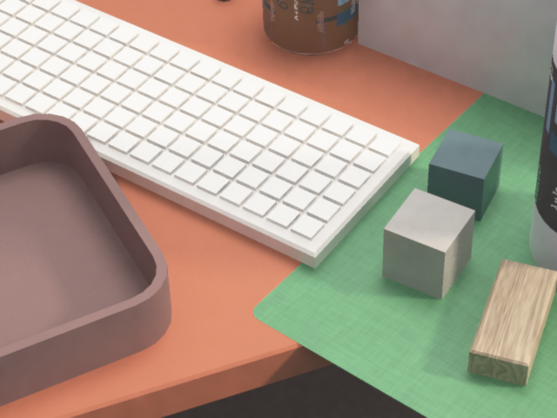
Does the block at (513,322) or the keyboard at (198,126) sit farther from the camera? keyboard
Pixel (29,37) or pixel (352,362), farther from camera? pixel (29,37)
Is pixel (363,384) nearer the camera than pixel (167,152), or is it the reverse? pixel (167,152)
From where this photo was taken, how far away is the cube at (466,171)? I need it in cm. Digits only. 101.8
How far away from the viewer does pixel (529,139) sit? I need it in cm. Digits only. 109.7
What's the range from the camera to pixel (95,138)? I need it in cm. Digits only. 108.4
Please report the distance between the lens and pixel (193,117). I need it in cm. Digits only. 110.0
